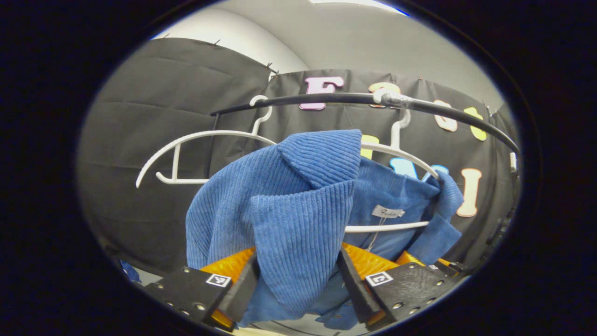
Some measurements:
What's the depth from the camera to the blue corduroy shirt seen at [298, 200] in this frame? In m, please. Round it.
about 0.09 meters
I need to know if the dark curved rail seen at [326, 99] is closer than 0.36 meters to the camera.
yes
